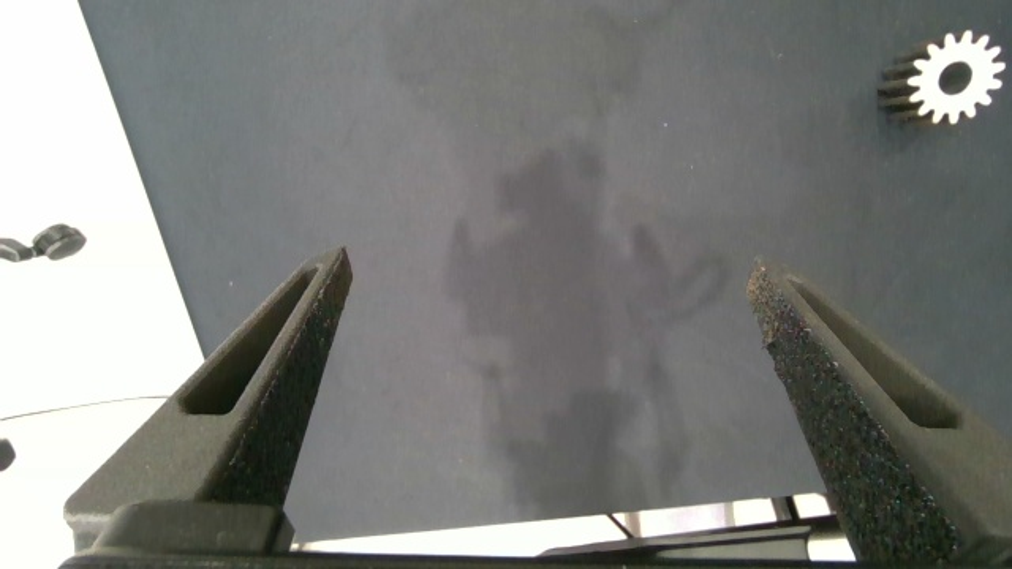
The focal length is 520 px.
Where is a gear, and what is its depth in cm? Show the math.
Pixel: (940, 79)
Edge pixels: (926, 43), (959, 119)
Span in the image = sqrt((959 - 926)^2 + (119 - 43)^2) = 83 px
True span ≈ 4.1 cm
Depth = focal length * true span / span in the image = 520 * 4.1 / 83 = 25.7 cm
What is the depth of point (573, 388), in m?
0.33
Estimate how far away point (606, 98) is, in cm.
28.6
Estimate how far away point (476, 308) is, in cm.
32.5
